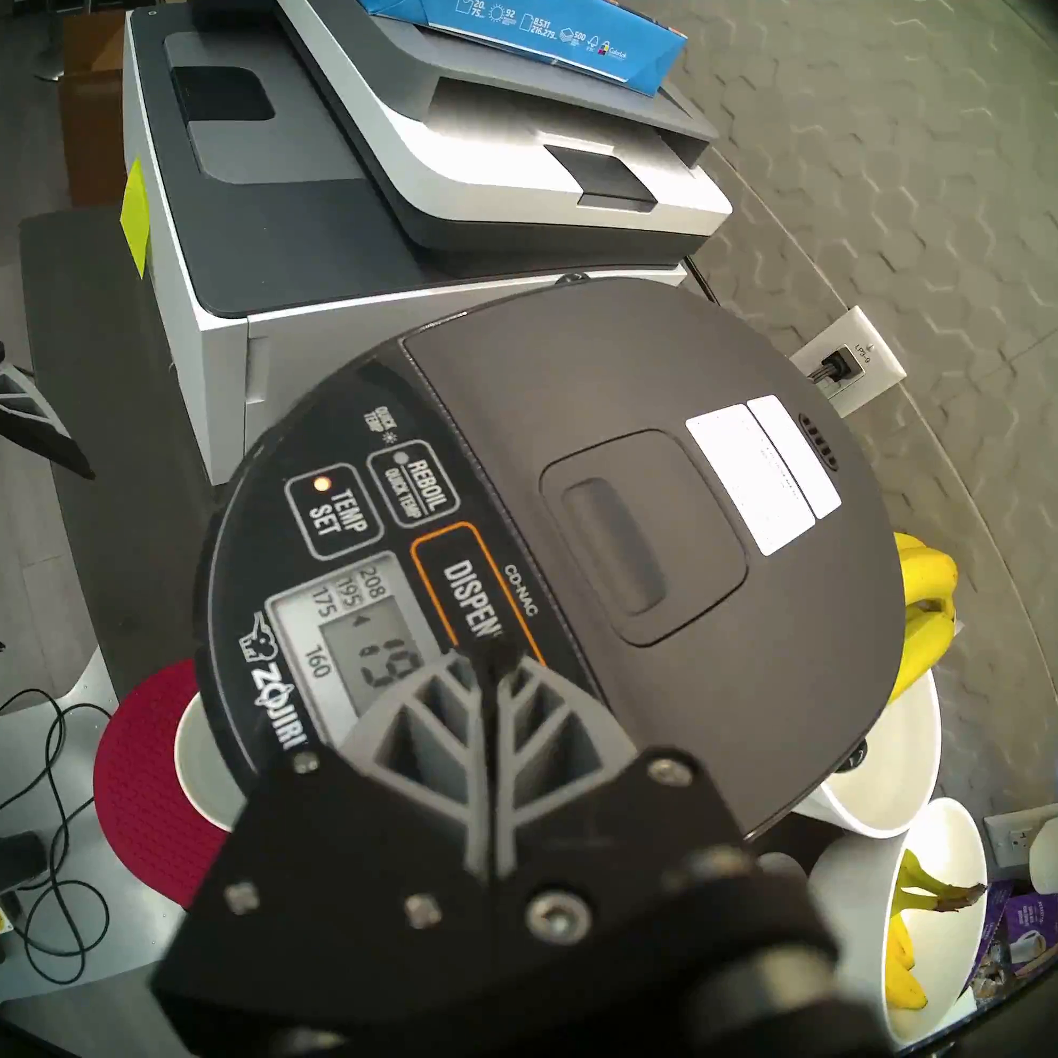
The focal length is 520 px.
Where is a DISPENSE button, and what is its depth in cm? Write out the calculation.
Position in the image: (465, 585)
Opposite edges: (441, 617), (507, 586)
Apparent size = sqrt((507 - 441)^2 + (617 - 586)^2) = 73 px
Actual size ≈ 1.9 cm
Distance = focal length * actual size / apparent size = 520 * 1.9 / 73 = 13.5 cm
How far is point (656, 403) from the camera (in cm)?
17.6
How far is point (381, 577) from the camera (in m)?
0.123
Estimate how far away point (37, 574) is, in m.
1.029
